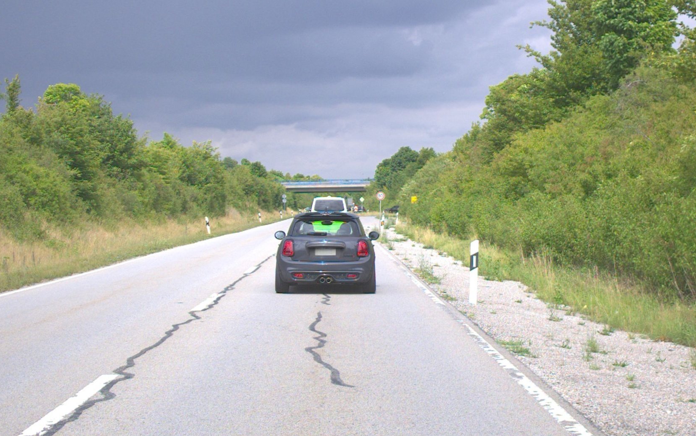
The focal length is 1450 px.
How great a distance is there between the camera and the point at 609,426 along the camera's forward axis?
10.3m

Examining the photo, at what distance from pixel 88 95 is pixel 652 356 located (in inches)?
2345

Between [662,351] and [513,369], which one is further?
[662,351]

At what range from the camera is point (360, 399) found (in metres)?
11.4

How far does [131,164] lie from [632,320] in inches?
2360

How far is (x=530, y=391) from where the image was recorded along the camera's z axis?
1198cm

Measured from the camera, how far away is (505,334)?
58.5 ft

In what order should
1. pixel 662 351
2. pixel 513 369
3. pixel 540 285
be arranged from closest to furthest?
pixel 513 369, pixel 662 351, pixel 540 285

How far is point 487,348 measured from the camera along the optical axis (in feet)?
50.7

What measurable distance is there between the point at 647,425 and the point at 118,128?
64.9 meters

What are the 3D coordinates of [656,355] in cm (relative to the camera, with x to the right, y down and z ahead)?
(370, 163, 1729)

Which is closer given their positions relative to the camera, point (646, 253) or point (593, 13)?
point (646, 253)

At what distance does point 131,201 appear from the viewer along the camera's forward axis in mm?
70534

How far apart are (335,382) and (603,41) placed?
158ft

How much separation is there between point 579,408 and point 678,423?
2.41ft

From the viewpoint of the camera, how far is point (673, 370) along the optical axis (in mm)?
15116

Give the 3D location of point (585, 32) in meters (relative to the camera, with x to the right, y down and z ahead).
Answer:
(9.66, -7.48, 58.76)

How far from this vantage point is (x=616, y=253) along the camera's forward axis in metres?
29.5

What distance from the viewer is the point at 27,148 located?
192ft

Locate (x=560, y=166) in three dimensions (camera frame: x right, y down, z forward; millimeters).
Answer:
(6483, -1561, 44111)

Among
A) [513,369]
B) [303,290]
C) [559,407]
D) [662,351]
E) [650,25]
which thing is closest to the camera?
[559,407]

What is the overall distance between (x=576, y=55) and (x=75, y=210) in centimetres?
2075

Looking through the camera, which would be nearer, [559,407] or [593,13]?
[559,407]
